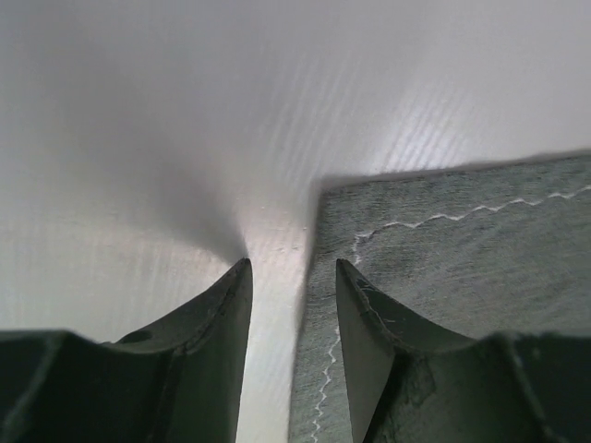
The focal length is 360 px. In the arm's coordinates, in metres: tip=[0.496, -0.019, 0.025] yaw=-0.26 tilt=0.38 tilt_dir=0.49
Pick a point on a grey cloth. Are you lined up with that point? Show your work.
Grey cloth: at (483, 249)
Going straight down, the gripper lands at: (288, 256)
Offset right in the image ~ 0.107 m
Offset up in the image ~ -0.022 m
Image right, in the arm's axes = (cos(yaw), sin(yaw)) = (cos(-0.26), sin(-0.26)) = (0.966, -0.257)
Image up, in the arm's axes = (-sin(yaw), cos(yaw)) = (0.257, 0.966)
Move = offset right * image right + offset up * image up = 0.107 * (0.966, -0.257) + (-0.022) * (0.257, 0.966) = (0.098, -0.049) m
Goal = tip + move = (0.496, -0.019) + (0.098, -0.049) = (0.594, -0.068) m
Distance to move = sqrt(0.098**2 + (-0.049)**2) = 0.110 m
Lined up (within 0.02 m)? 0.110 >= 0.02, so no
